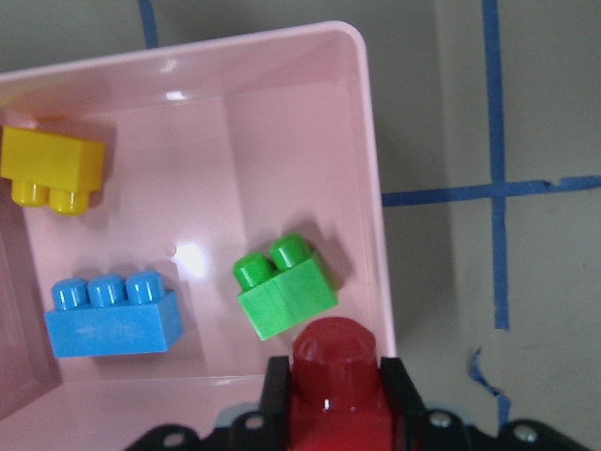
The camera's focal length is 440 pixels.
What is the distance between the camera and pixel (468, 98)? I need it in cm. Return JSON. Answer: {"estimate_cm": 27.8}
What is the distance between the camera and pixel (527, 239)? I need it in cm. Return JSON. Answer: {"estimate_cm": 28.8}
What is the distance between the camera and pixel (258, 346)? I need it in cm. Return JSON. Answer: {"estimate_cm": 31.0}
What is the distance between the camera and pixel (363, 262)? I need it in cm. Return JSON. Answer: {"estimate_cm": 29.5}
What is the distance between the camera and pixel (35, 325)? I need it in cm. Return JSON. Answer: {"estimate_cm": 32.6}
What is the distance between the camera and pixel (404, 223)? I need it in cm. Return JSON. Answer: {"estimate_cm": 29.1}
